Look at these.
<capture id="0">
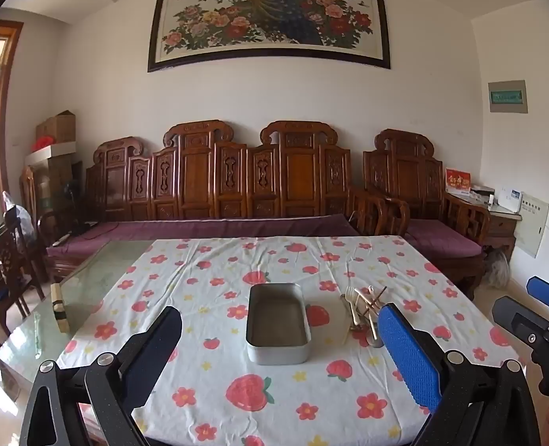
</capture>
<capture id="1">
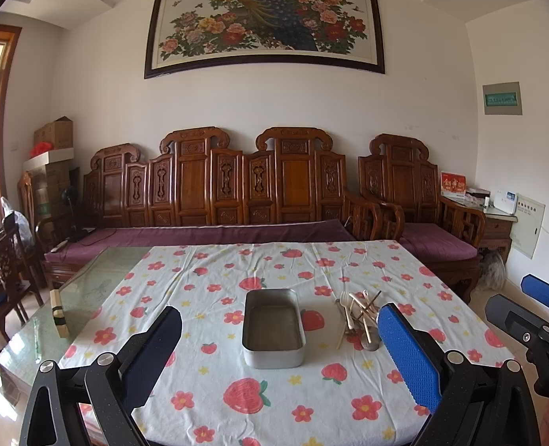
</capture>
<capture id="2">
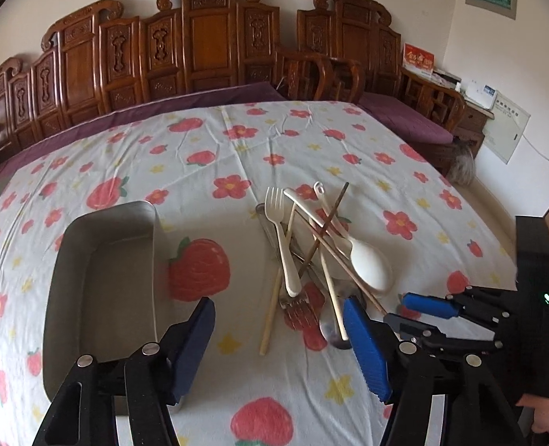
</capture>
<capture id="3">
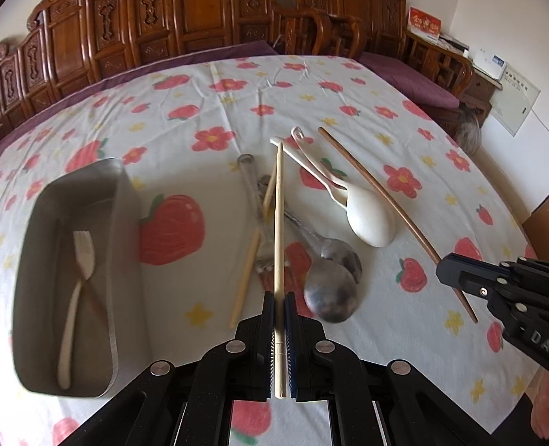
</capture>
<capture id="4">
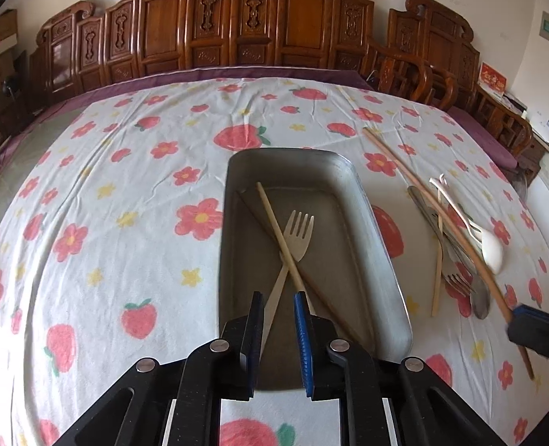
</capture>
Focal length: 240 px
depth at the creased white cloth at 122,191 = 0.27 meters.
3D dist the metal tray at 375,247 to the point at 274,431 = 0.16 meters.
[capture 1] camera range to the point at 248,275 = 0.76 meters.
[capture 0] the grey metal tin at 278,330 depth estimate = 0.50 meters.
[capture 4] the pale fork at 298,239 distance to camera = 0.22 meters.
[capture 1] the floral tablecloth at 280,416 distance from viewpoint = 0.31 meters.
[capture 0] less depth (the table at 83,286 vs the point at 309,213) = The table at 83,286.
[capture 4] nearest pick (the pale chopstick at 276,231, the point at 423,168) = The pale chopstick at 276,231.
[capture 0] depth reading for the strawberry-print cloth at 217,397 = 0.33 meters.
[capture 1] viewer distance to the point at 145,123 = 1.56 meters.
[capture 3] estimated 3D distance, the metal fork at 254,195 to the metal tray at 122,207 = 0.13 meters.
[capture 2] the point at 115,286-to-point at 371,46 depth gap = 0.87 meters.
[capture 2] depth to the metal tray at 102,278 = 0.22 meters.
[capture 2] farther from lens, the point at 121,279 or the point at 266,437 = The point at 121,279.
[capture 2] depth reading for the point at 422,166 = 0.44 meters.
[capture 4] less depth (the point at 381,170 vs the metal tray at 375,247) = The metal tray at 375,247.
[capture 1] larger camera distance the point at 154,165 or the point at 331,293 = The point at 154,165.
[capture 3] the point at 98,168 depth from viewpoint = 0.20 meters.
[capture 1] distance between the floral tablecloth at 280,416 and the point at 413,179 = 1.80 meters.
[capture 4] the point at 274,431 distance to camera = 0.13 meters.
